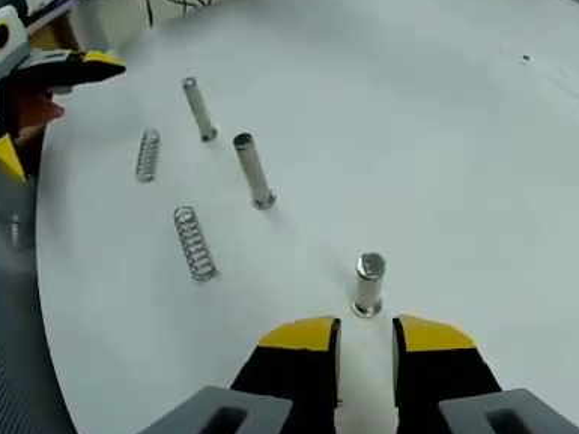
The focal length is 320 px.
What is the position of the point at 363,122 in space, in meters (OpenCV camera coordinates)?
(0.061, -0.080, 0.254)

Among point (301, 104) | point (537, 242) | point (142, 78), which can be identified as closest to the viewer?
point (537, 242)

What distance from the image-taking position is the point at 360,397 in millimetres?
143

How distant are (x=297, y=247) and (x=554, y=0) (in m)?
0.902

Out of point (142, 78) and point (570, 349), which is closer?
point (570, 349)

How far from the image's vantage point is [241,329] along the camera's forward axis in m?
0.174

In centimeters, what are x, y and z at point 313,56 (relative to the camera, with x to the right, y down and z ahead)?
(2.2, -18.2, 32.8)

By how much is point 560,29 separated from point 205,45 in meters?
0.630

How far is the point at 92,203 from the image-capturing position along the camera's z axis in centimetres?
25.2

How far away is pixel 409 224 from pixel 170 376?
0.581 feet

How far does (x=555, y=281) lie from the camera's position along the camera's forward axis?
0.148 m

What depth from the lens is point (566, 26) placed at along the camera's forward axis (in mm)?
359

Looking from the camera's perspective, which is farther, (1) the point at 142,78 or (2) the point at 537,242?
(1) the point at 142,78

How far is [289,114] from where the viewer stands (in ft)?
0.893

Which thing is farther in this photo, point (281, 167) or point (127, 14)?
point (127, 14)

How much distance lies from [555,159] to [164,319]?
12.77 inches

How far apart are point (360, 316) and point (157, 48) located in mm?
473

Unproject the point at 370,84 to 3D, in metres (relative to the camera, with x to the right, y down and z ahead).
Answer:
(0.076, -0.129, 0.283)

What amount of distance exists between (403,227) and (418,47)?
259mm

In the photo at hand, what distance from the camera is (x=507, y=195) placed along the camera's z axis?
0.624 ft

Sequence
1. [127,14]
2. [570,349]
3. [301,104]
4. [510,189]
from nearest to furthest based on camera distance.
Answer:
[570,349] < [510,189] < [301,104] < [127,14]

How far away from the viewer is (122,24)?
7.125ft

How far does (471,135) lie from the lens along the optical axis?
0.747 ft
